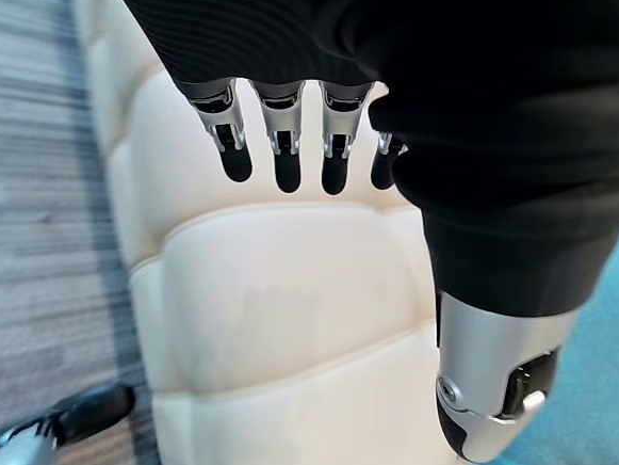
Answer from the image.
(1) Is the surface at (179, 370) or the surface at (494, 293) the nearer one?
Solution: The surface at (494, 293) is closer.
(2) Of the surface at (453, 417) and the surface at (149, 257), which lies nearer to the camera?
Solution: The closer one is the surface at (453, 417).
(3) How far is the surface at (152, 198) from me, looking through this camera?
Solution: That's 16.0 inches.
(4) How far is the surface at (374, 54) from where the picture was taken?
Solution: About 2.5 inches from the camera.
